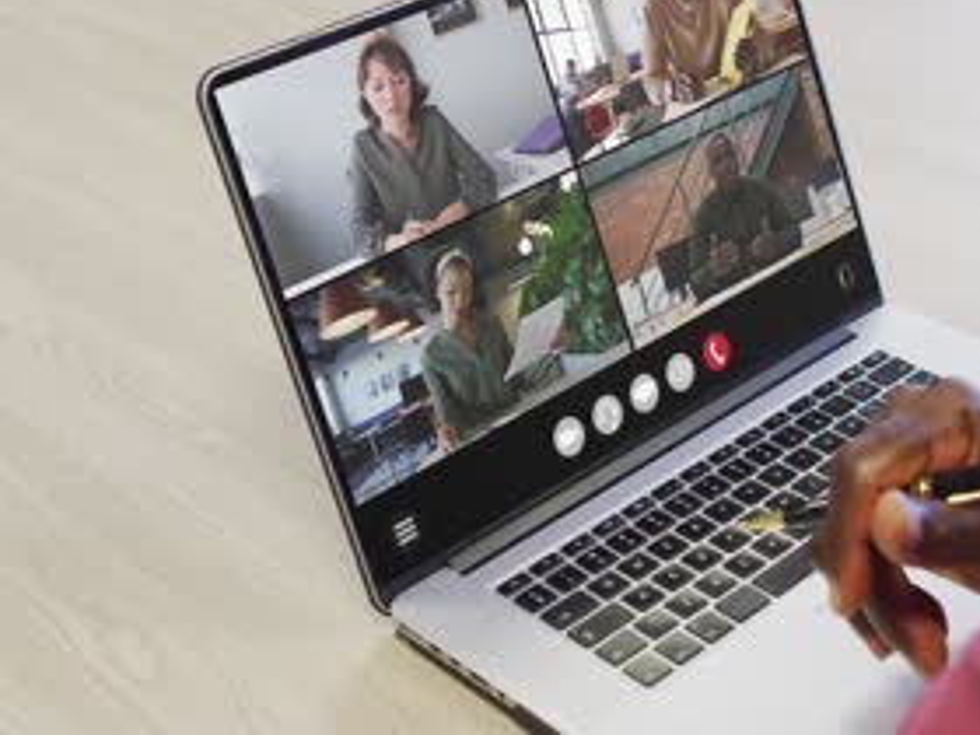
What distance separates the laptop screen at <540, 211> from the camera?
131.0 cm
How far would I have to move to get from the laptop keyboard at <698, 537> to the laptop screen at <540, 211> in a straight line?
15.8 cm
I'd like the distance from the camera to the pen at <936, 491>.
122.0 cm
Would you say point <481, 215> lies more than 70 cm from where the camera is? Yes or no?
yes
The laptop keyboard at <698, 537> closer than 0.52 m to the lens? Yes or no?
no
